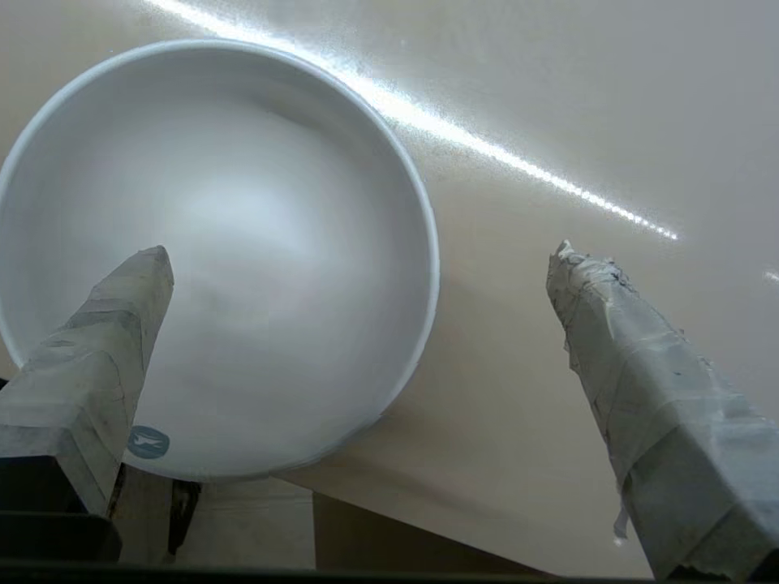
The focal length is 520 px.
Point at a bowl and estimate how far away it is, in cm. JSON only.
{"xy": [255, 227], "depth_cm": 18.8}
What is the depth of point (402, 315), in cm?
14.9
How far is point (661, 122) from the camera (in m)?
0.195
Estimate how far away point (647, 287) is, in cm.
20.8
